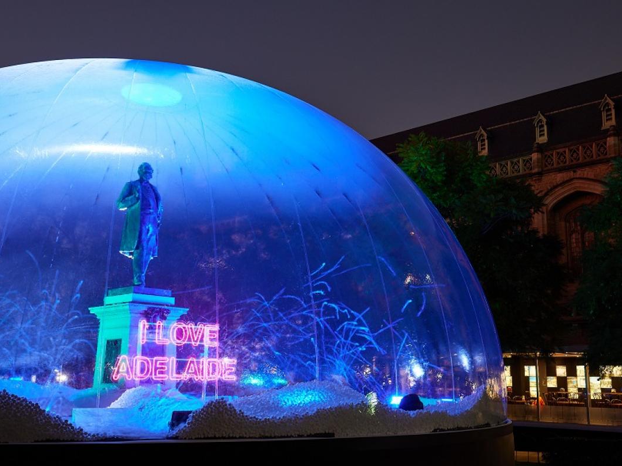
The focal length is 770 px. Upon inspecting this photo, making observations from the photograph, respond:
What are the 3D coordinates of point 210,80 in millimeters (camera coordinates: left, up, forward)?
(1847, 2800, 14075)

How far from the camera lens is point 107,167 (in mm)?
13099

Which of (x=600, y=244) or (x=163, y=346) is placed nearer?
(x=163, y=346)

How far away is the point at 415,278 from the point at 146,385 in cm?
489

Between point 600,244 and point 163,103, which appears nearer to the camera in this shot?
point 163,103

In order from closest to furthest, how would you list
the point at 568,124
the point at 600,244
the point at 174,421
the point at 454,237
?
1. the point at 174,421
2. the point at 454,237
3. the point at 600,244
4. the point at 568,124

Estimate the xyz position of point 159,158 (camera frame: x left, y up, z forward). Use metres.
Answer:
(2.63, 1.30, 13.33)

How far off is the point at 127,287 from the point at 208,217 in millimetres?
2243

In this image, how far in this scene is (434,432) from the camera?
10.9 m

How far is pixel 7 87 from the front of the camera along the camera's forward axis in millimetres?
13293

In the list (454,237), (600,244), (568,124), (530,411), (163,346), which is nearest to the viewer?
(163,346)

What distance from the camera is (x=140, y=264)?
12190 millimetres

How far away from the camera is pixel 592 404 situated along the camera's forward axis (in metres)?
34.9

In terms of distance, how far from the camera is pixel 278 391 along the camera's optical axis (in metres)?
11.1

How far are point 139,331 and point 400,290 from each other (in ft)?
14.5

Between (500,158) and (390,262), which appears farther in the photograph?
(500,158)

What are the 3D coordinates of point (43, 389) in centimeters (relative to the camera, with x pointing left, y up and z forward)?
(408, -239, 1169)

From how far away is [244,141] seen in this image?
13.3 m

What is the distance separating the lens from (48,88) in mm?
13219

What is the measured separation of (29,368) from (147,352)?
1866mm

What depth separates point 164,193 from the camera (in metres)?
13.7

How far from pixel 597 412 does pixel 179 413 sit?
2733cm

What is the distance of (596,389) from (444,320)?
1062 inches
